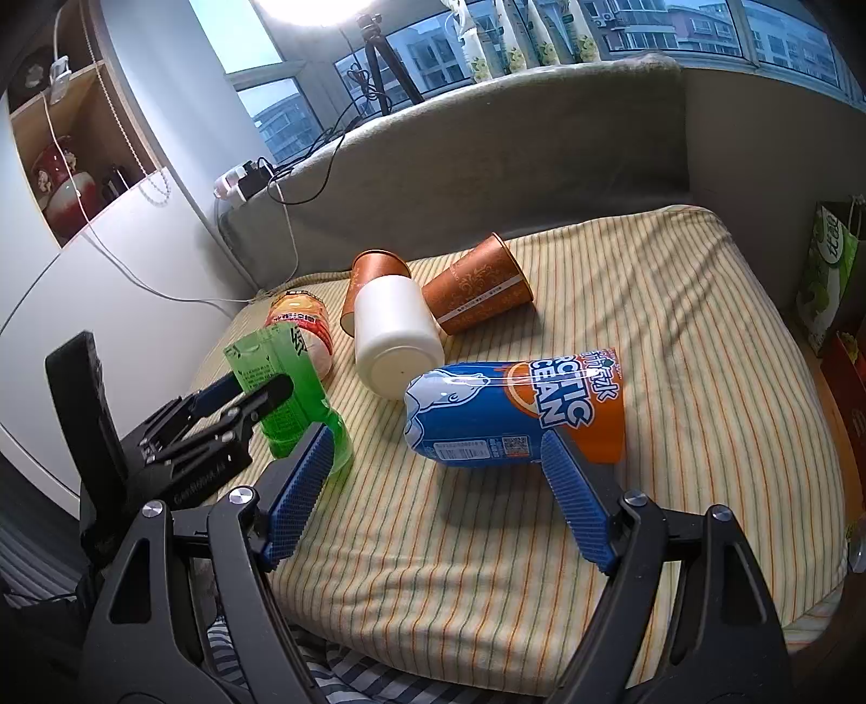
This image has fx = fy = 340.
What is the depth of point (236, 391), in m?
0.218
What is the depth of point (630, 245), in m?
0.290
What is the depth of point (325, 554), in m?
0.196
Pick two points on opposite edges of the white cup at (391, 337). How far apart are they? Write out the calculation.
Actual size ≈ 6.5 cm
Edge pixels: (355, 349), (434, 323)
Size in the image = √((434 - 355)² + (349 - 323)²) = 83 px
